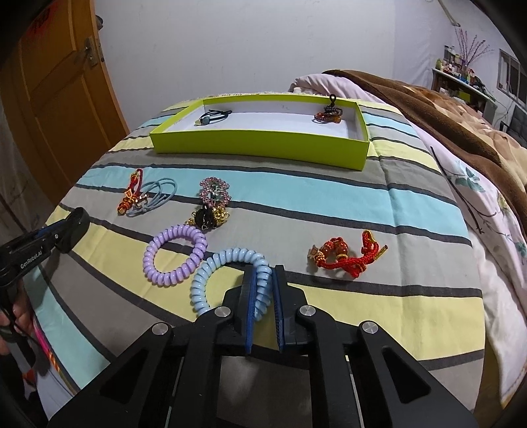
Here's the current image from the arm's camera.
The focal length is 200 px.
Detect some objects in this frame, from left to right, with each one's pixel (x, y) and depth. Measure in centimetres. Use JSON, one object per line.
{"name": "purple coil bracelet", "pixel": [191, 233], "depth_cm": 14.9}
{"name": "red braided bracelet", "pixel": [371, 250], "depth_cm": 10.9}

